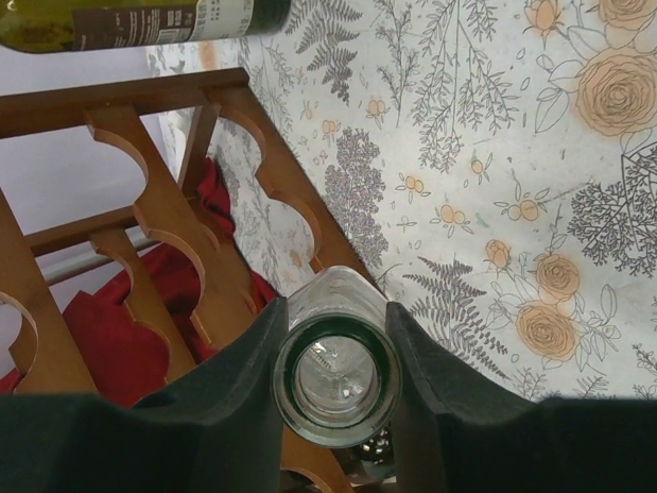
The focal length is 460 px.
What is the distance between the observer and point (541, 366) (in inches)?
11.59

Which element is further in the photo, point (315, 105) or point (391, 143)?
point (315, 105)

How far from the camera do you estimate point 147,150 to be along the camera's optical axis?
1.212ft

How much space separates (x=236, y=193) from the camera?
0.55 metres

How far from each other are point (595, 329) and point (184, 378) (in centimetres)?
25.2

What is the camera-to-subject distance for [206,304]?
1.079 ft

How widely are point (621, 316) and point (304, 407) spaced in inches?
8.46

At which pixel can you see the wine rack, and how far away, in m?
(162, 233), 0.343 m

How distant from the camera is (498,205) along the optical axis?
0.28m

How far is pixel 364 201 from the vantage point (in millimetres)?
377

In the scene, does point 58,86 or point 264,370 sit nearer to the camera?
point 264,370

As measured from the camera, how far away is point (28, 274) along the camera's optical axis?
295 mm

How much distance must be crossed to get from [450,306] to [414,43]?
0.19 meters

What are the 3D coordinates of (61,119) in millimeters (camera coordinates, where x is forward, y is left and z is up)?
(361, 207, 99)

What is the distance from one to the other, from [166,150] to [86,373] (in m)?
0.47

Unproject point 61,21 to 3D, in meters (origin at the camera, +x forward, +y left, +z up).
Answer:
(0.275, 0.158, 0.133)

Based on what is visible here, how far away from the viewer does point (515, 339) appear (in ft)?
1.00

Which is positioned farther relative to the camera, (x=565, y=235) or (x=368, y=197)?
(x=368, y=197)

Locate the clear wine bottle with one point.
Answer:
(336,376)
